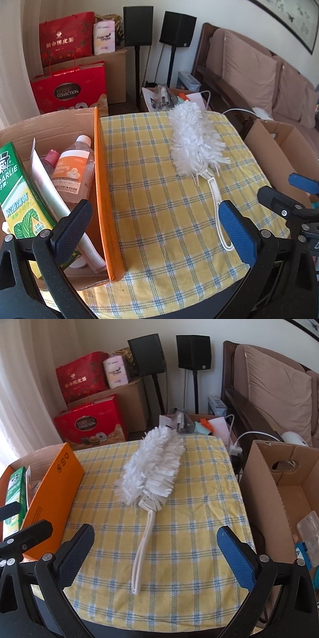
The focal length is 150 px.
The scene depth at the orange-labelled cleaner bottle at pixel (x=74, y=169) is 19.7 cm.
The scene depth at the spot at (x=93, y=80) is 48.4 cm.
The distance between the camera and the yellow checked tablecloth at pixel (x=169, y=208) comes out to 22.9 cm.
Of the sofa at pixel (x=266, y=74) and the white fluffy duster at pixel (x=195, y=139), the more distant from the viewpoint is the sofa.
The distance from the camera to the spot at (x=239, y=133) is 55.0 cm.
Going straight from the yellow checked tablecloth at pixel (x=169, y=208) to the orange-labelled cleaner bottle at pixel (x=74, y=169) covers 15.6 cm.
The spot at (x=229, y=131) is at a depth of 37.5 cm.
